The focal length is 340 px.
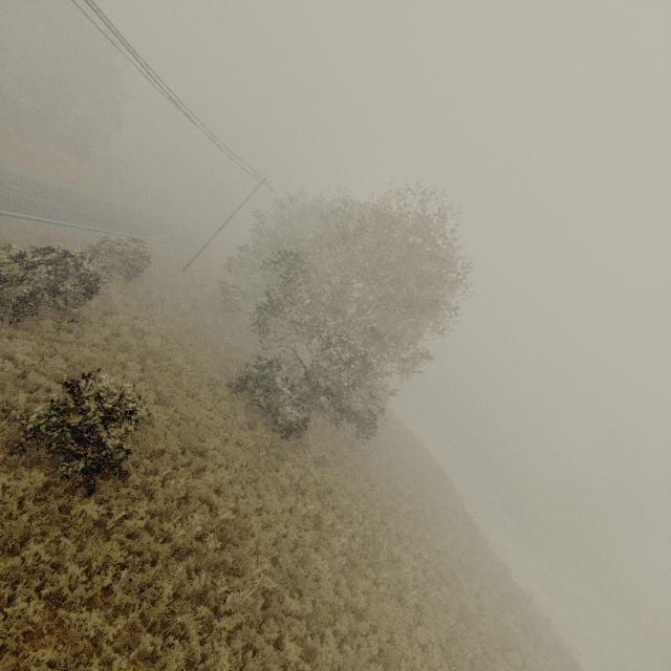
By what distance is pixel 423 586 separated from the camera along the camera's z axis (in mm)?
15203

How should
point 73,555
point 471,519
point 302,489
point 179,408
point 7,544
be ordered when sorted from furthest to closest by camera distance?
point 471,519 > point 302,489 > point 179,408 > point 73,555 > point 7,544

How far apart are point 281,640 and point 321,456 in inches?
376

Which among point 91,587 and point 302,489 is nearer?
point 91,587

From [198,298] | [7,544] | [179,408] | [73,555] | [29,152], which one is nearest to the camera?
[7,544]

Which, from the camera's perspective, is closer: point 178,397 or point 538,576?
point 178,397

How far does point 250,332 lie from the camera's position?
29.4 meters

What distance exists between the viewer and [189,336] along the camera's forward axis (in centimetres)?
2108

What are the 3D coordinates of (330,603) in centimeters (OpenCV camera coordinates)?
(-16, 904, 1132)

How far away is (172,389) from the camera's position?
15.7 metres

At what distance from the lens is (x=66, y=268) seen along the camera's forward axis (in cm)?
1352

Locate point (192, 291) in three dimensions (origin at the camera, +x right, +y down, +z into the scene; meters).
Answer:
(-12.21, -3.71, 28.62)

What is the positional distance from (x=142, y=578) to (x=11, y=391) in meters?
6.87

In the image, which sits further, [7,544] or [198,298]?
[198,298]

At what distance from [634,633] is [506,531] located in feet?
46.5

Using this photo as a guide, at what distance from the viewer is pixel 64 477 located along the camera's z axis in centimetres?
910

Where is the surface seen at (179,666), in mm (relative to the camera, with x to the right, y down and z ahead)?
(-3379, 7179, 7281)
